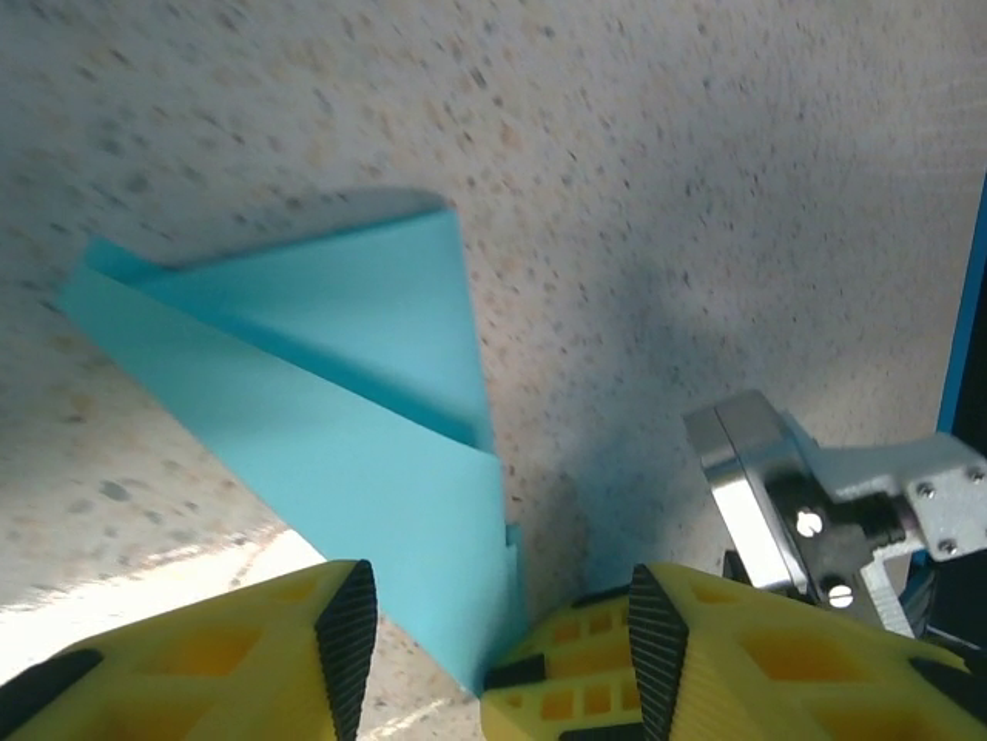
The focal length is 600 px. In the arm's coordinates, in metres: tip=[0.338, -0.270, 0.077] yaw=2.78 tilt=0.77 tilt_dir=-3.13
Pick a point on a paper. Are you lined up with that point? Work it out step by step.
Paper: pixel (316, 362)
Going straight down, the gripper lands at: (317, 469)
Error right in the image ≈ 0.002 m
Error up in the image ≈ 0.026 m
Image right, in the arm's axes = (cos(yaw), sin(yaw)) = (cos(2.78), sin(2.78)) = (-0.935, 0.354)
Image up, in the arm's axes = (-sin(yaw), cos(yaw)) = (-0.354, -0.935)
Move = error right × image right + error up × image up = 0.002 × (-0.935, 0.354) + 0.026 × (-0.354, -0.935) = (-0.011, -0.024) m
Goal = tip + move = (0.338, -0.270) + (-0.011, -0.024) = (0.327, -0.294) m
Distance to move = √((-0.011)² + (-0.024)²) = 0.026 m
Lined up (within 0.02 m)? 0.026 ≥ 0.02, so no
